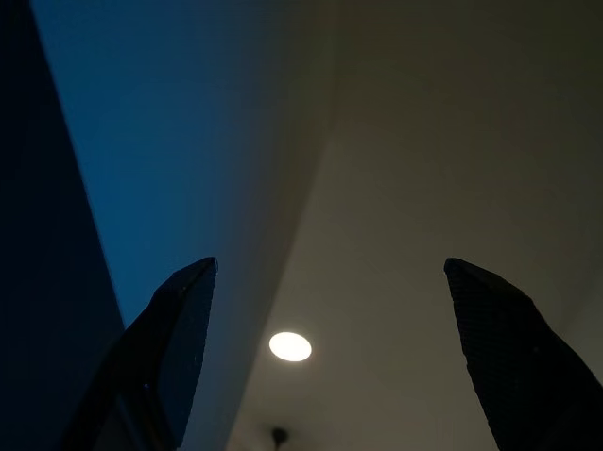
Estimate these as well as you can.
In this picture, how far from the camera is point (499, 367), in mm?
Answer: 79
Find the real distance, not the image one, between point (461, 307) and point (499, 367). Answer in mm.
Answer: 22
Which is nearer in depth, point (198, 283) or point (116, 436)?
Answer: point (116, 436)
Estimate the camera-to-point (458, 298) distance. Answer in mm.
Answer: 102
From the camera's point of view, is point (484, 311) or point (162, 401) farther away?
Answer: point (484, 311)
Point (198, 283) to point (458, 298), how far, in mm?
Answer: 68
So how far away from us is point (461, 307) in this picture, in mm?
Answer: 100
